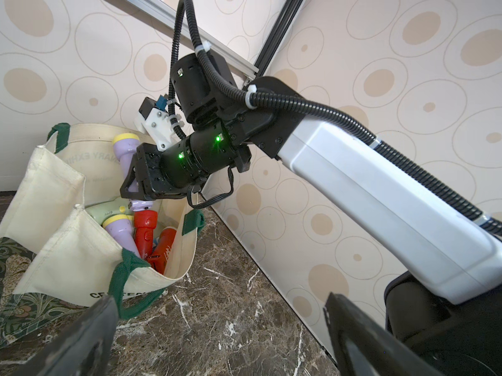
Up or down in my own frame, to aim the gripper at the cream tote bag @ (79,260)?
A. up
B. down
B

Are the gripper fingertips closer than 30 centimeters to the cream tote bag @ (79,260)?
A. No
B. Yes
B

